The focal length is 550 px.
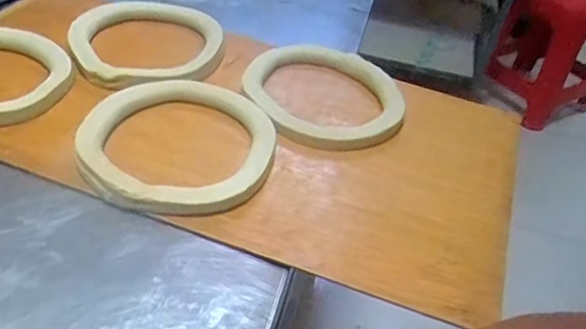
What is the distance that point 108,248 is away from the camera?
555 mm

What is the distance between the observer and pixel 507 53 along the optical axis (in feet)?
8.251

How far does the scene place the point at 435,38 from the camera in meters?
2.357

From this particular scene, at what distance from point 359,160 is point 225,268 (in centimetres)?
23.7

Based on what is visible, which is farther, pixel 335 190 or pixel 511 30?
pixel 511 30

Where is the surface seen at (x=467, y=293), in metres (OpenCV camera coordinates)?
(0.173, 0.128, 0.546)

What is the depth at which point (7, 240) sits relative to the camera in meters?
0.555

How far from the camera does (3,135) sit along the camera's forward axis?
66.8cm

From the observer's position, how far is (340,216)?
624mm

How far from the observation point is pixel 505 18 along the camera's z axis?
2.252 meters

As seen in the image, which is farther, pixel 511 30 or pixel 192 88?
pixel 511 30

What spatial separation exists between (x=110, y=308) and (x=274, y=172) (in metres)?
0.247

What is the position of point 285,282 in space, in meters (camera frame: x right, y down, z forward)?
(-0.007, 0.118, 0.549)

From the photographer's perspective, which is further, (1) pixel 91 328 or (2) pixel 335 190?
(2) pixel 335 190

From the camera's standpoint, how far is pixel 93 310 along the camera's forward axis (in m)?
0.505

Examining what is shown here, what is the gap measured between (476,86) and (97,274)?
239.7 cm

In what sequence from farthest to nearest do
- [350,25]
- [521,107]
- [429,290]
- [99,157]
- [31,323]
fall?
1. [521,107]
2. [350,25]
3. [99,157]
4. [429,290]
5. [31,323]

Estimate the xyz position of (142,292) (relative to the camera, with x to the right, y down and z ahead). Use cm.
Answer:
(-14.2, 12.1, 52.0)

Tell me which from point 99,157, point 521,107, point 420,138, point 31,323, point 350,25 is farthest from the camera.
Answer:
point 521,107

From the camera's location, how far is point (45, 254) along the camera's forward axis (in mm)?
544

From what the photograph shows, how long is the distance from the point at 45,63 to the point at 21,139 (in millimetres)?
161

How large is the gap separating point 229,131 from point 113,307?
28.7cm

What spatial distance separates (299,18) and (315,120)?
13.03 inches
